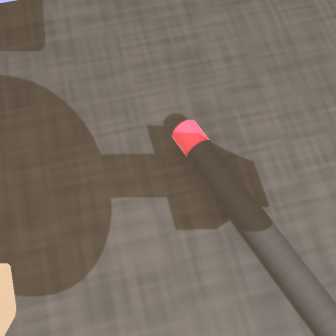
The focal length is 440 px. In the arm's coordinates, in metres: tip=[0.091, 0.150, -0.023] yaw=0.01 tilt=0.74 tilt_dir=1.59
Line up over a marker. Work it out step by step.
Marker: at (279, 256)
Going straight down, the gripper lands at: (202, 319)
Gap right in the image ≈ 0.029 m
Gap up in the image ≈ 0.021 m
Image right, in the arm's axes = (cos(yaw), sin(yaw)) = (cos(0.01), sin(0.01)) = (1.000, 0.010)
Image up, in the arm's axes = (-sin(yaw), cos(yaw)) = (-0.010, 1.000)
Move = gap right × image right + gap up × image up = 0.029 × (1.000, 0.010) + 0.021 × (-0.010, 1.000) = (0.029, 0.021) m
Target = tip + move = (0.091, 0.150) + (0.029, 0.021) = (0.120, 0.171) m
Distance to move = √(0.029² + 0.021²) = 0.036 m
Already lined up (within 0.02 m)? 0.036 ≥ 0.02, so no
